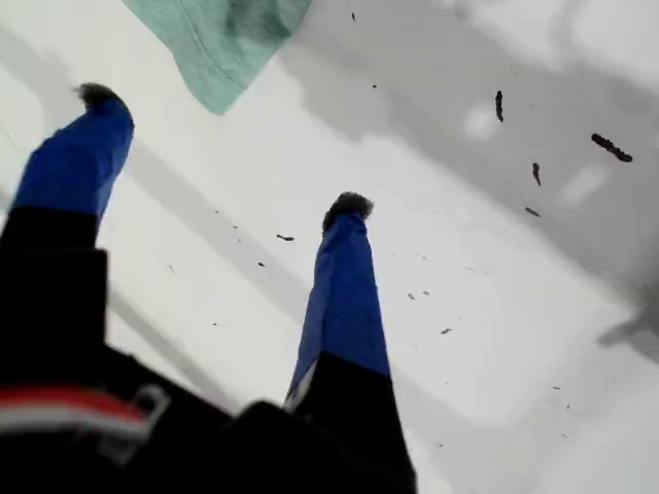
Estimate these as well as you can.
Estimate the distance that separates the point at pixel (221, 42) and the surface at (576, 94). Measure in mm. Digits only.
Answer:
135
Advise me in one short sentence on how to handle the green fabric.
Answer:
Pinch the fabric by an edge or fold and lift it gently so it doesn't sweep the dark bits around.
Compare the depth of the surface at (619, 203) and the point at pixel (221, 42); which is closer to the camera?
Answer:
surface at (619, 203)
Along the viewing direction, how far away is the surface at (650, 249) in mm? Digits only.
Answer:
180
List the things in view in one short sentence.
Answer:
There are two blue-wrapped gripper fingers with dark tips, a pale green cloth, and scattered dark bits on a white surface.
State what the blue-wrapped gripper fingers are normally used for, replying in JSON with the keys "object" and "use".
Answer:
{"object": "gripper fingers", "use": "grasping and holding objects"}
